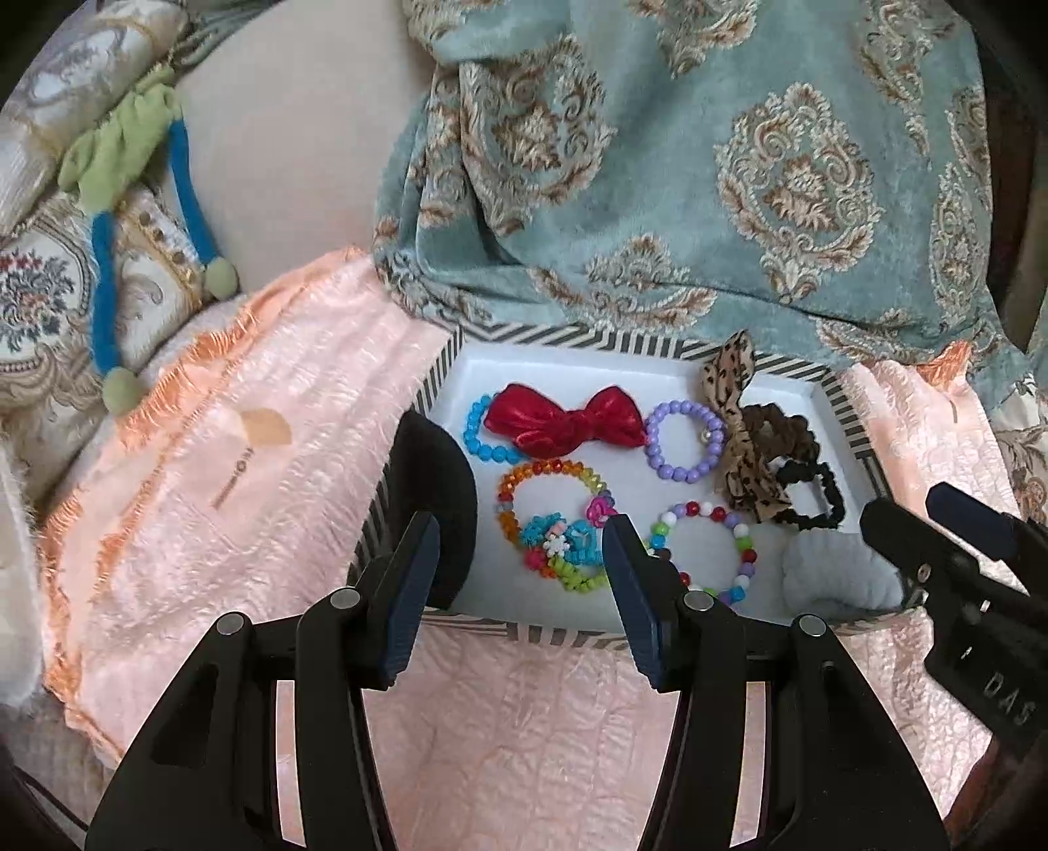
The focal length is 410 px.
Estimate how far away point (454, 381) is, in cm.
30.7
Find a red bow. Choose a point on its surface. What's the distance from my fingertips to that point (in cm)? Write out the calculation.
Where the fingertips would meet: at (517, 535), depth ~ 13.1 cm
Red bow: at (522, 415), depth ~ 26.1 cm
Ahead = object depth - fingertip depth = 26.1 - 13.1 = 13.0 cm
Right of the fingertips ~ 0.3 cm
Down from the fingertips ~ -4.4 cm
Straight-line distance = sqrt(ahead**2 + right**2 + down**2) = sqrt(13.0**2 + 0.3**2 + (-4.4)**2) = 13.7 cm
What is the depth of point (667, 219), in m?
0.353
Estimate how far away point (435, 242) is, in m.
0.381
